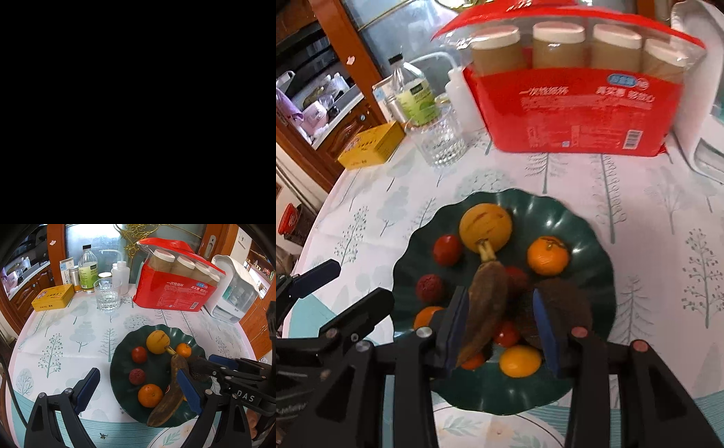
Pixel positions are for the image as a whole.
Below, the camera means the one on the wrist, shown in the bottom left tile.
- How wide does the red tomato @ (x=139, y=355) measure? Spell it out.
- three centimetres
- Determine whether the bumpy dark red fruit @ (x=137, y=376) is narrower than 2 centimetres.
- no
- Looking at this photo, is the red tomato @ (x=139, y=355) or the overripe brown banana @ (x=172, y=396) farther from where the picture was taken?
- the red tomato
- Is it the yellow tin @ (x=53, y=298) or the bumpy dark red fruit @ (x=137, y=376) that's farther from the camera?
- the yellow tin
